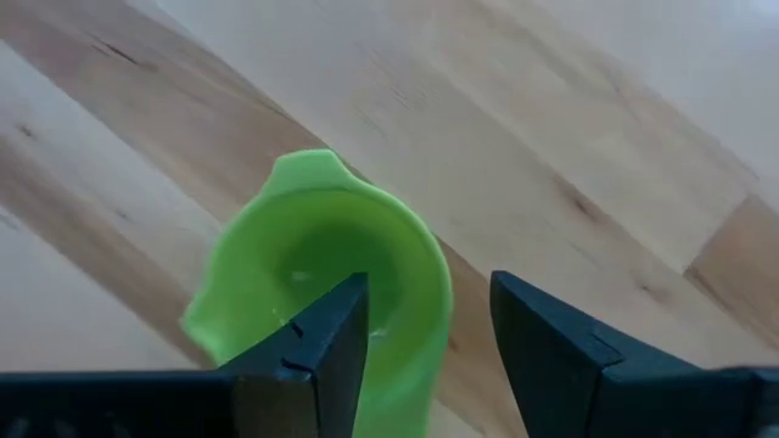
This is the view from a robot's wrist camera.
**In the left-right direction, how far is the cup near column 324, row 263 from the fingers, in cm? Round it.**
3 to the left

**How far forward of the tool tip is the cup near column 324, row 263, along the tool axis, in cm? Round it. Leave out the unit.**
2

